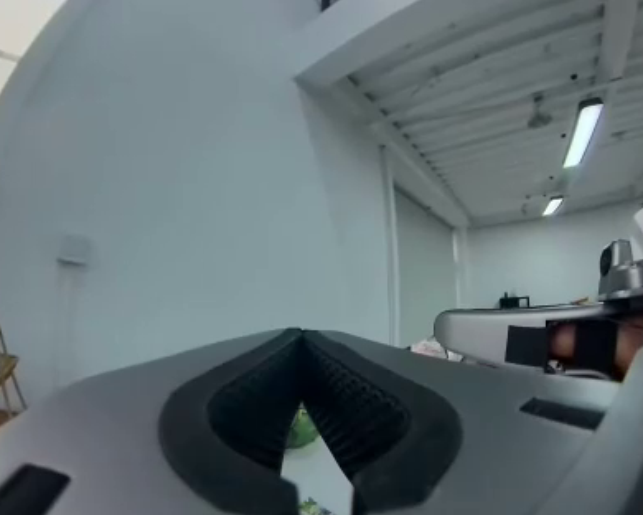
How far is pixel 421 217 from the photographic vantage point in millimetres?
3341

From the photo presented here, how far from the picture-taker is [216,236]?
0.88m

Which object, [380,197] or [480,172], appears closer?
[380,197]

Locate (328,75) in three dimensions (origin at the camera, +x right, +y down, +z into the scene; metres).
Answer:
(0.064, -1.083, 1.242)

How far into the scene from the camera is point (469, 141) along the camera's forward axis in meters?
2.29

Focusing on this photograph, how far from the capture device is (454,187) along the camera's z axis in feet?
11.51

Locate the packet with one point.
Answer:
(325, 512)

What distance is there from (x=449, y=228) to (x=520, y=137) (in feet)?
8.62

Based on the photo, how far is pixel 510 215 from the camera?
4.38 m

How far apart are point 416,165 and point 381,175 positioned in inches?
28.42

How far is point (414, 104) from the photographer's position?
1.82 meters

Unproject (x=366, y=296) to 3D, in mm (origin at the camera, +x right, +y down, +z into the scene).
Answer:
(306, 266, 1708)

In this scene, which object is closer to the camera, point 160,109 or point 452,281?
point 160,109

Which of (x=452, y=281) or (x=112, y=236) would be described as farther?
(x=452, y=281)

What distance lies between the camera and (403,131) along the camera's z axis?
221.6 centimetres

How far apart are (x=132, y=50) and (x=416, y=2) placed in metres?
1.24

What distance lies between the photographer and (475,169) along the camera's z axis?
2.90 m

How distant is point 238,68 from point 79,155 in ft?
2.70
